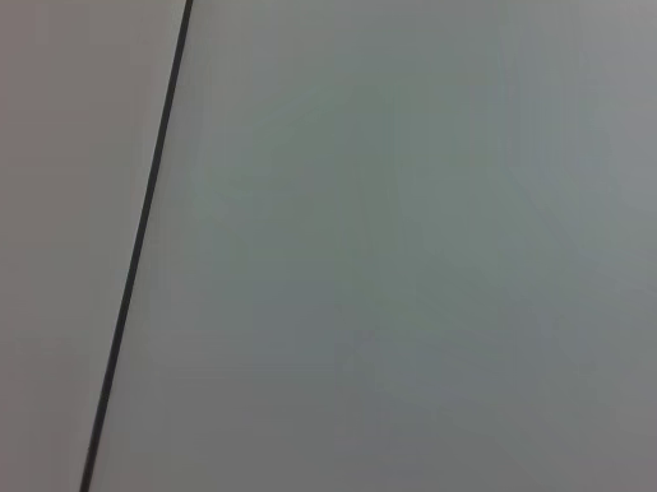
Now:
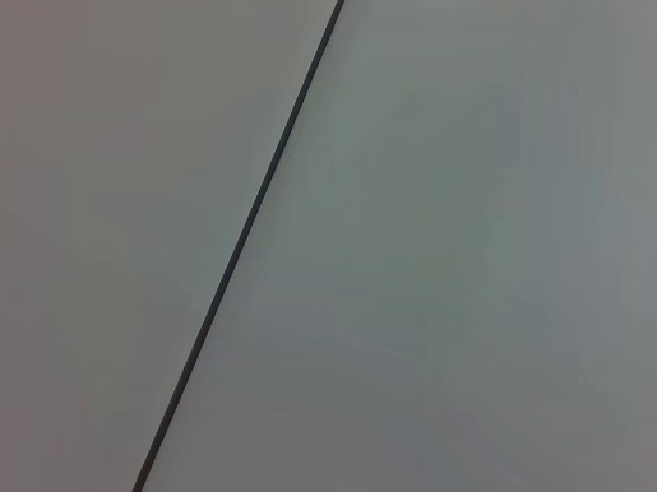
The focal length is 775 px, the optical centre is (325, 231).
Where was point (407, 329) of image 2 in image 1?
[317, 331]
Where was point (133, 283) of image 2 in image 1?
[19, 349]
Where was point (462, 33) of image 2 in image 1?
[315, 21]
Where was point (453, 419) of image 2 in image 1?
[380, 411]
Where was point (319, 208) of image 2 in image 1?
[204, 227]
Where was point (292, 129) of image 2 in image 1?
[160, 151]
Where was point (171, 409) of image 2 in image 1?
[88, 471]
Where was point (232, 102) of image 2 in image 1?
[90, 137]
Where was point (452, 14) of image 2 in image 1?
[301, 3]
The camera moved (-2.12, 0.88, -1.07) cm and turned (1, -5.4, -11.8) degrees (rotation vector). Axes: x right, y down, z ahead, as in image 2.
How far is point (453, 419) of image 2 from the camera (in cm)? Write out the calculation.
Same point in image 1: (380, 411)
Lens distortion: small
Without the rotation = (380, 411) rotated by (-1, 5.4, 11.8) degrees = (414, 442)
Parallax in x = 414 - 453 = -39 px
Pixels from centre = 414 - 325 = 89 px
Depth = (focal length · move right - pixels from centre · move ahead) / parallax = (775 · (-2.12) - 89 · (-1.07)) / (-39) = (-1643 - (-95.23)) / (-39) = -1547.77 / (-39) = 39.7 cm
